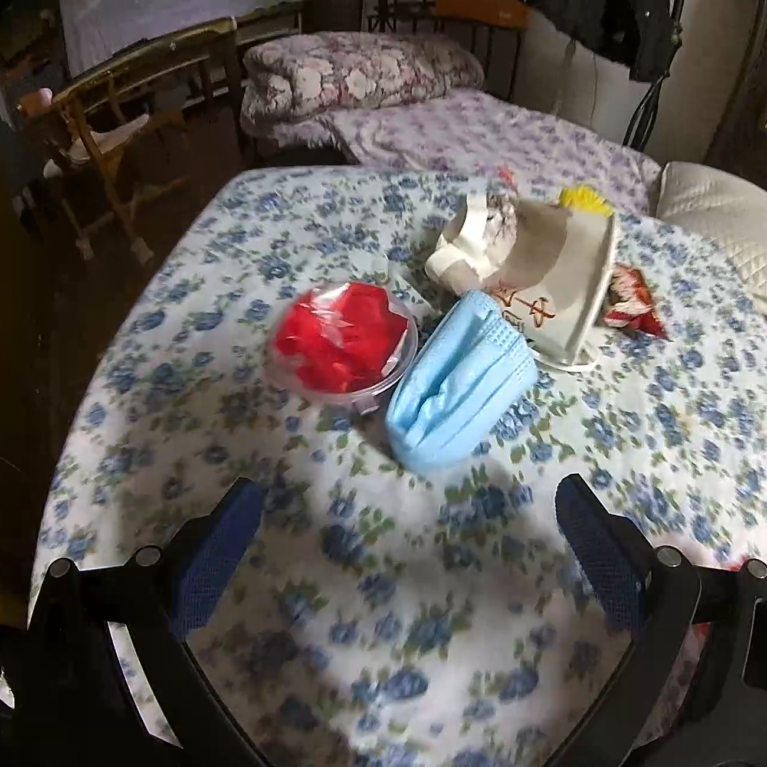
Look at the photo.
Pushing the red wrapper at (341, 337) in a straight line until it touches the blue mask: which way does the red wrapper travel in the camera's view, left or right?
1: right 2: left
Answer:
1
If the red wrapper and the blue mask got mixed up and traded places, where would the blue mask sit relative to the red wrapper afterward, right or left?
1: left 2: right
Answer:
1
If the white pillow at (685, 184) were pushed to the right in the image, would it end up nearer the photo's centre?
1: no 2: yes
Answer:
1
